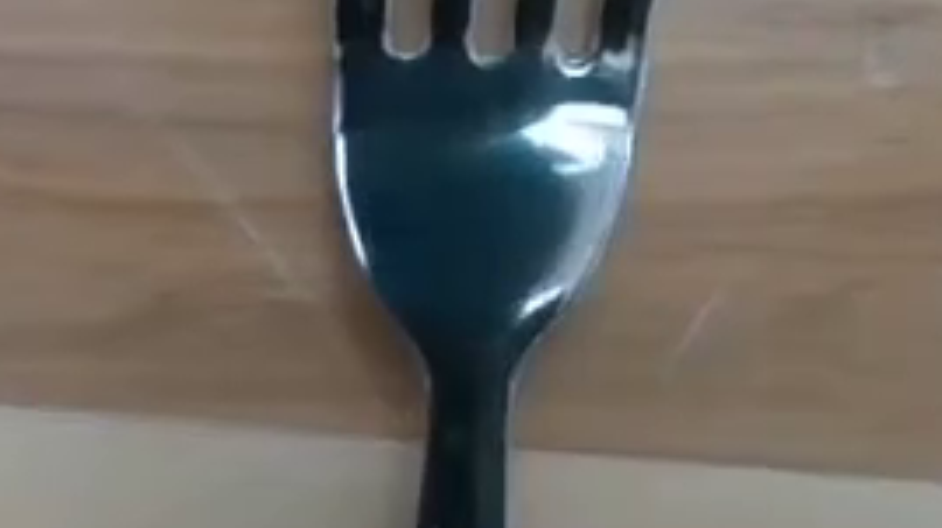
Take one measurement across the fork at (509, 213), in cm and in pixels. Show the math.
Real size ≈ 2.1 cm
Endpoints: (340, 203), (619, 220)
Apparent size = √((619 - 340)² + (220 - 203)²) = 280 px
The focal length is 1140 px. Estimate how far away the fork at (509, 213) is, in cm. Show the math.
Depth = focal length × real size / apparent size = 1140 × 2.1 / 280 = 8.6 cm
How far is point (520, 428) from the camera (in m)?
0.10
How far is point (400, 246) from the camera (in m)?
0.09
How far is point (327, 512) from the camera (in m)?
0.10
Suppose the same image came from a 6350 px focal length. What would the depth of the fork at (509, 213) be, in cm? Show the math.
Depth = focal length × real size / apparent size = 6350 × 2.1 / 280 = 47.6 cm
